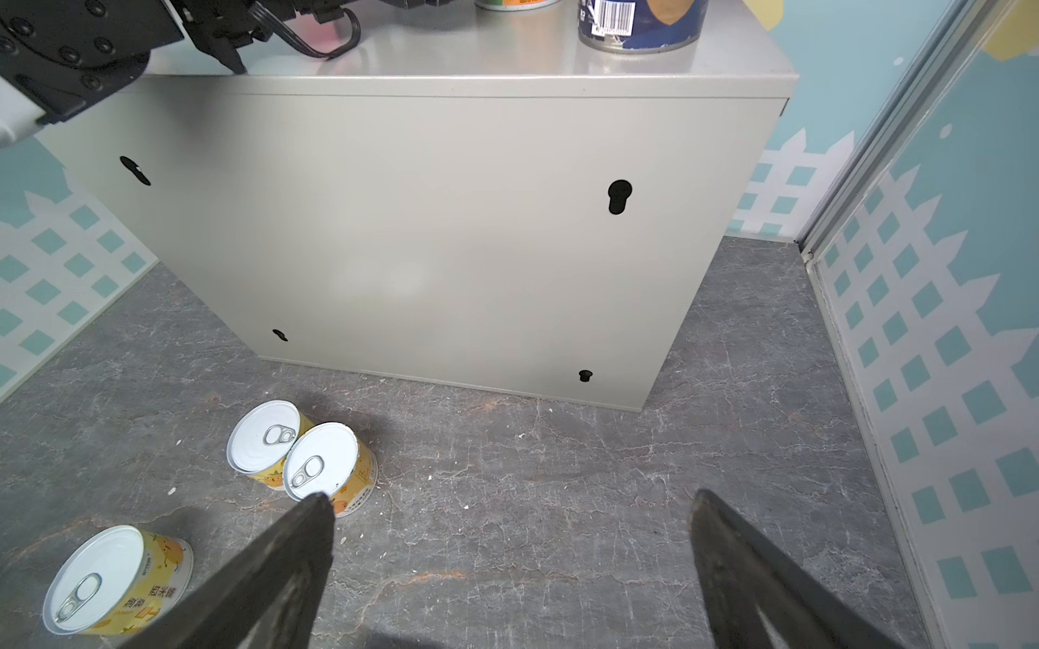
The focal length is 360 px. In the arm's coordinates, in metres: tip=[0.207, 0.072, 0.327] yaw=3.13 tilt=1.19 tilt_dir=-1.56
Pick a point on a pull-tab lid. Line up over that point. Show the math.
Pull-tab lid: at (322, 456)
Going straight down, the gripper lands at: (526, 611)
Offset right in the image ≈ -0.204 m
Offset up in the image ≈ 0.119 m
Image right, in the arm's axes = (cos(yaw), sin(yaw)) = (cos(3.13), sin(3.13)) = (-1.000, 0.012)
Image up, in the arm's axes = (-sin(yaw), cos(yaw)) = (-0.012, -1.000)
Move = offset right × image right + offset up × image up = -0.204 × (-1.000, 0.012) + 0.119 × (-0.012, -1.000) = (0.203, -0.121) m
New position = tip + move = (0.207, 0.072) + (0.203, -0.121) = (0.410, -0.049) m
Distance to move = √(0.203² + (-0.121)²) = 0.236 m
Lined up before the move (within 0.02 m)? 0.236 ≥ 0.02, so no
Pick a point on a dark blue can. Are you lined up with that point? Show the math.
Dark blue can: at (644, 25)
Going straight down, the gripper lands at: (526, 611)
Offset right in the image ≈ 0.077 m
Offset up in the image ≈ 0.207 m
Image right, in the arm's axes = (cos(yaw), sin(yaw)) = (cos(3.13), sin(3.13)) = (-1.000, 0.012)
Image up, in the arm's axes = (-sin(yaw), cos(yaw)) = (-0.012, -1.000)
Move = offset right × image right + offset up × image up = 0.077 × (-1.000, 0.012) + 0.207 × (-0.012, -1.000) = (-0.079, -0.206) m
New position = tip + move = (0.207, 0.072) + (-0.079, -0.206) = (0.128, -0.134) m
Distance to move = √((-0.079)² + (-0.206)²) = 0.221 m
Lined up (within 0.02 m)? 0.221 ≥ 0.02, so no
